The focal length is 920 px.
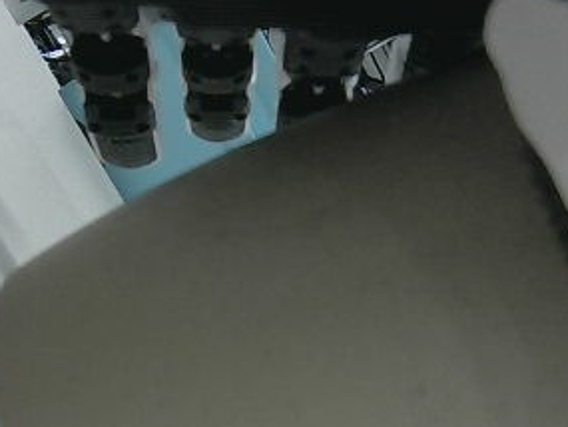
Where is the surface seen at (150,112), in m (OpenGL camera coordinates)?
(-0.026, 0.020, -0.181)

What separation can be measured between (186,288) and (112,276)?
12mm

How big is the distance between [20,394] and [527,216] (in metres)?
0.07

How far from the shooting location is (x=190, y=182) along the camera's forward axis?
4.87 inches

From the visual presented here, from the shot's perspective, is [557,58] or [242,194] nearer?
[557,58]

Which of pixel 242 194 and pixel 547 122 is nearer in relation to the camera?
pixel 547 122

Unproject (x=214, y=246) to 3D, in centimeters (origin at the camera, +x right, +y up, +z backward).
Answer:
(-0.9, -0.4, -11.4)

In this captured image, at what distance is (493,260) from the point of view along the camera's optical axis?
0.10 m

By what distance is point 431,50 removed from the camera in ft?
0.40

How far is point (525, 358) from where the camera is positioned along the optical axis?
0.335 ft

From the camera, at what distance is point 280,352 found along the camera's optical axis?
4.25 inches

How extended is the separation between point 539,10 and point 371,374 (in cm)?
4.5

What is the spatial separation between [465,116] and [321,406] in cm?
3.7

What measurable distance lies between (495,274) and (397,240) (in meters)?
0.01

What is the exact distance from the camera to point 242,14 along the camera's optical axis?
0.09m

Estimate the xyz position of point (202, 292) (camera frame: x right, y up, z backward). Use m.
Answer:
(-0.010, -0.010, -0.112)

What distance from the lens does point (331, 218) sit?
0.358 ft

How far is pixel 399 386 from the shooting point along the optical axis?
10.5cm

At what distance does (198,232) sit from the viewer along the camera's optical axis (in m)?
0.12

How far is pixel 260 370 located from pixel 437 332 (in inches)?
0.83
